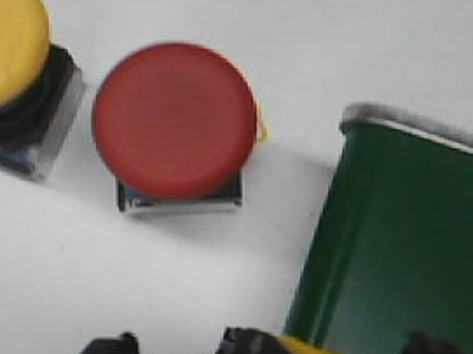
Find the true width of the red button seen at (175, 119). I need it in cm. 3.8 centimeters
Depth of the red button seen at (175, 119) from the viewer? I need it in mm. 199 millimeters
